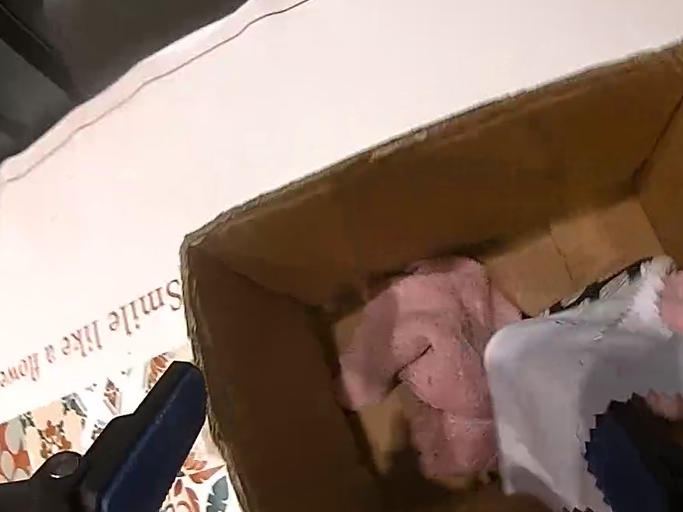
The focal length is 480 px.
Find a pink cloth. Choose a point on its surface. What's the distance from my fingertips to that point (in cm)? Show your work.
Where the fingertips would meet: at (385, 361), depth ≈ 13.1 cm
Pink cloth: at (423, 333), depth ≈ 23.6 cm
Forward = object depth - fingertip depth = 23.6 - 13.1 = 10.5 cm
Right of the fingertips ≈ 1.9 cm
Down from the fingertips ≈ 1.4 cm
Total distance = √(forward² + right² + down²) = √(10.5² + 1.9² + 1.4²) = 10.8 cm
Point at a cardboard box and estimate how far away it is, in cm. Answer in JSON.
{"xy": [561, 183], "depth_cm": 23.5}
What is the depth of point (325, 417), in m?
0.23
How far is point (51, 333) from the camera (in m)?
0.34
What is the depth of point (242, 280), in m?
0.20
